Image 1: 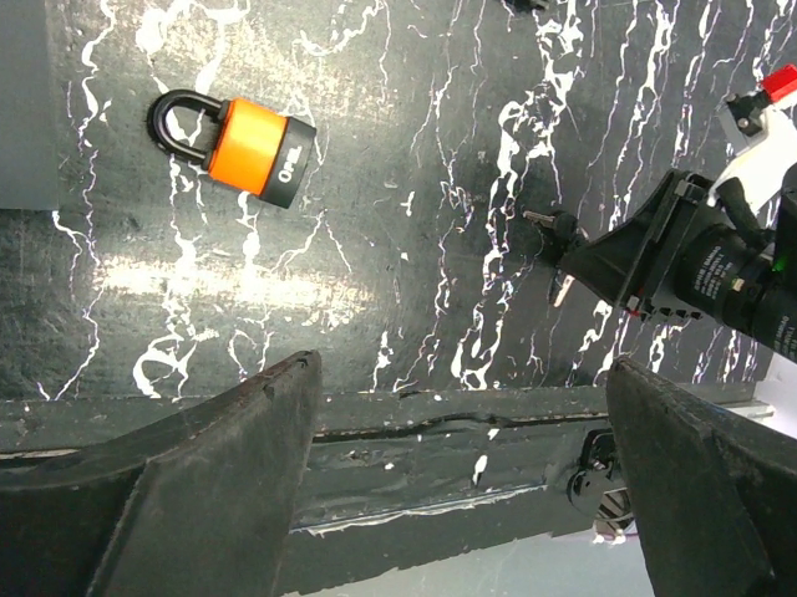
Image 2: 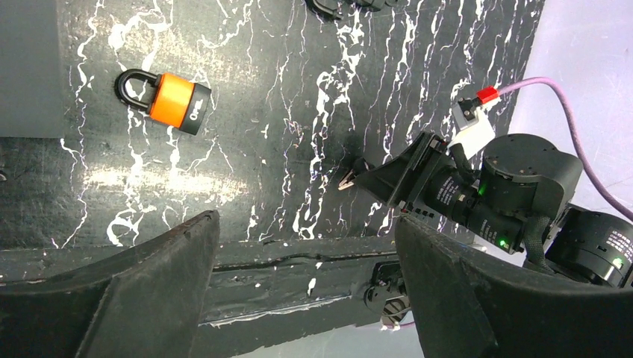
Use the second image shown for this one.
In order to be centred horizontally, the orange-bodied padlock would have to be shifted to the right.
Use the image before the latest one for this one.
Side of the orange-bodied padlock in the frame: left.
